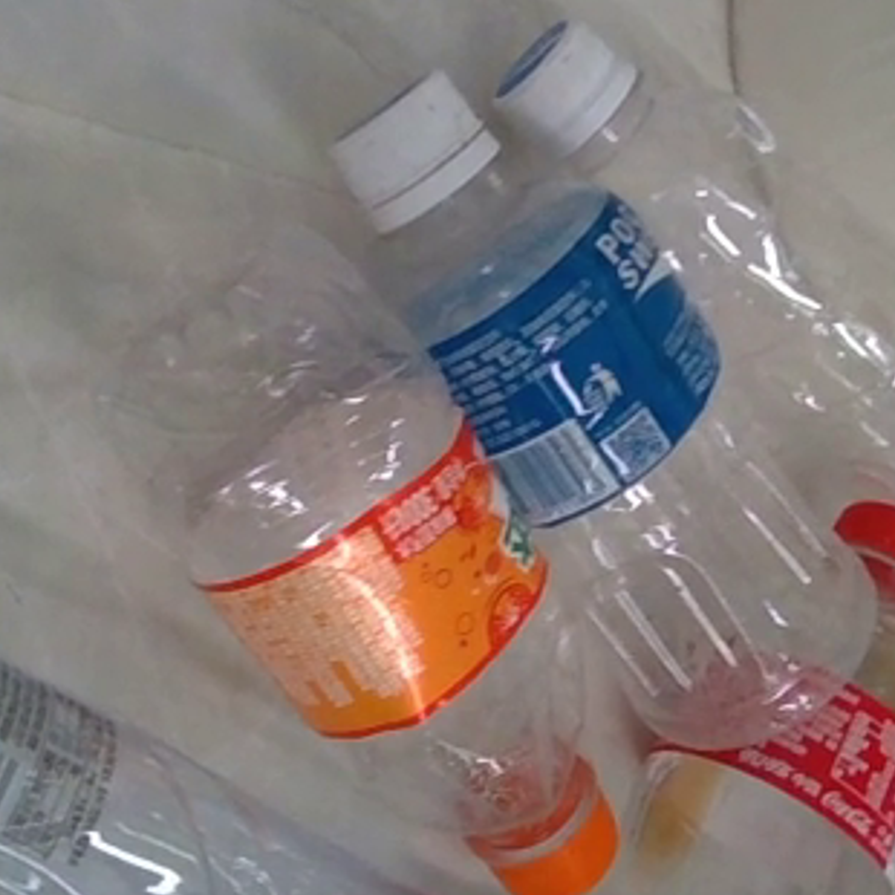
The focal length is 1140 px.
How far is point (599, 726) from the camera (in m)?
0.289
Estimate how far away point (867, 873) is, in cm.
24.8
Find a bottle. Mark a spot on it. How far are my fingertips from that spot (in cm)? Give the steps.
Where the fingertips would meet: at (411, 793), depth ~ 9.3 cm
Bottle: at (570, 345), depth ~ 21.9 cm
Forward = object depth - fingertip depth = 21.9 - 9.3 = 12.6 cm
Right of the fingertips ~ 3.2 cm
Down from the fingertips ~ -3.9 cm
Total distance = sqrt(forward**2 + right**2 + down**2) = sqrt(12.6**2 + 3.2**2 + (-3.9)**2) = 13.6 cm
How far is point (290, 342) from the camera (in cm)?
19.5
